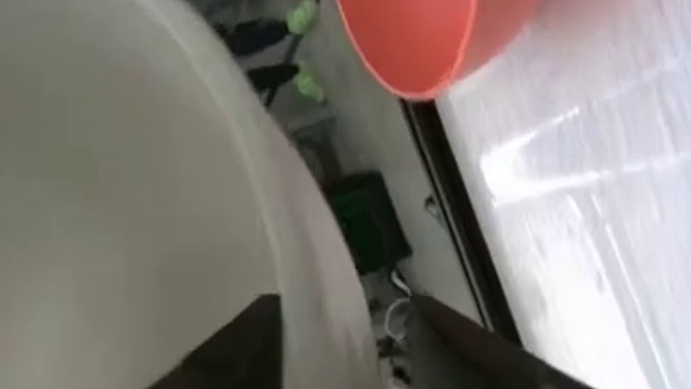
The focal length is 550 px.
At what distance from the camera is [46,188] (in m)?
0.156

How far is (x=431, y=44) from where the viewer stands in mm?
362

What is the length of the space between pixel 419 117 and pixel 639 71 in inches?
7.11

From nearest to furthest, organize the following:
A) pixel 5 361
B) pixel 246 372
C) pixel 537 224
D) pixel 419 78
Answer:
1. pixel 246 372
2. pixel 5 361
3. pixel 419 78
4. pixel 537 224

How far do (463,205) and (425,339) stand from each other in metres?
0.370

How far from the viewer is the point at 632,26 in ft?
0.938

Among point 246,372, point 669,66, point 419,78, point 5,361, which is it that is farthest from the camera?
point 419,78

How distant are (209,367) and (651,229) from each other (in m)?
0.302

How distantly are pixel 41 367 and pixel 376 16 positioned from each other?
0.287 m

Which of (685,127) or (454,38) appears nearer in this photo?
(685,127)

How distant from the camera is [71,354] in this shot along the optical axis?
155mm

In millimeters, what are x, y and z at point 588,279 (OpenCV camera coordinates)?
(156, 56, 367)

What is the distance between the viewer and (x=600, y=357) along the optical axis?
37.9cm

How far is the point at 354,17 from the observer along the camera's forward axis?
357 millimetres

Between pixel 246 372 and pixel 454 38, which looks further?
pixel 454 38

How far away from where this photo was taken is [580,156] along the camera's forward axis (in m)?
0.348

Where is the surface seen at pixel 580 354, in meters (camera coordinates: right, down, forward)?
(0.166, 0.114, 0.400)

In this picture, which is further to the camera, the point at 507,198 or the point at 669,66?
the point at 507,198

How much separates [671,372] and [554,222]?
113 mm

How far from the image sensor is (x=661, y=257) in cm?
30.9

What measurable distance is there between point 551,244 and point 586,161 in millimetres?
76

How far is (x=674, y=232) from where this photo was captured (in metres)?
0.297

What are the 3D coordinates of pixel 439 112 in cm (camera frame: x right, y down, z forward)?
(7.7, -6.8, 47.3)
